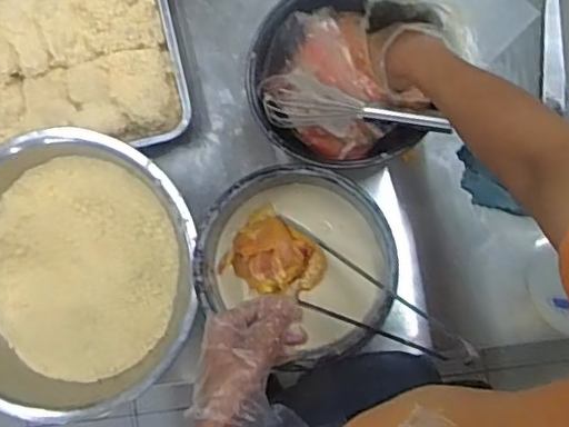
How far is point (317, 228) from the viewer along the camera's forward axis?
2.718ft

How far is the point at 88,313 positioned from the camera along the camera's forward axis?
821 millimetres

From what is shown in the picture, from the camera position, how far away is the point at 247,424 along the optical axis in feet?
1.945

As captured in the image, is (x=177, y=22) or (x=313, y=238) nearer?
(x=313, y=238)

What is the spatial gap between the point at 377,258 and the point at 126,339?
343 millimetres

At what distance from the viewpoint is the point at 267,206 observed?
82.1 cm

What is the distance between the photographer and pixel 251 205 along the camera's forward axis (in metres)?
0.830

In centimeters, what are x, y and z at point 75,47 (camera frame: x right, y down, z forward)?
(-27.4, -21.8, 82.5)

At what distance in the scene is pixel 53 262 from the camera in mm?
849

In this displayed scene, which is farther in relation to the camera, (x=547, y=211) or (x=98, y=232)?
(x=98, y=232)

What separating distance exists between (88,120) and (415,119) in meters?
0.412

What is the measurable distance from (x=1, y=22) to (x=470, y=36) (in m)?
0.598

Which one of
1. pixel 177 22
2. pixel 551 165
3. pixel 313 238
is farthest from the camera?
pixel 177 22

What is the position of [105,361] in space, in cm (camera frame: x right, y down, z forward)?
(-23.4, 19.4, 82.4)

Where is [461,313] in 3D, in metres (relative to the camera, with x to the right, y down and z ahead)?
(0.227, 0.128, 0.832)

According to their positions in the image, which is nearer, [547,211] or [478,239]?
[547,211]

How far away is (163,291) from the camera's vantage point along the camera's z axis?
0.844 meters

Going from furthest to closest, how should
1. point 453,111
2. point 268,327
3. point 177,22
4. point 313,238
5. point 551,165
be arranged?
point 177,22 → point 313,238 → point 268,327 → point 453,111 → point 551,165

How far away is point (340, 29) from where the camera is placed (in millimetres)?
768

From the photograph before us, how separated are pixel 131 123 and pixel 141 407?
1.017 m

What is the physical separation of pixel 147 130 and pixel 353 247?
12.10 inches

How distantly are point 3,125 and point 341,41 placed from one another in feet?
1.489

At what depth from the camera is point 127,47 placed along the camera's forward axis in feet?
2.668
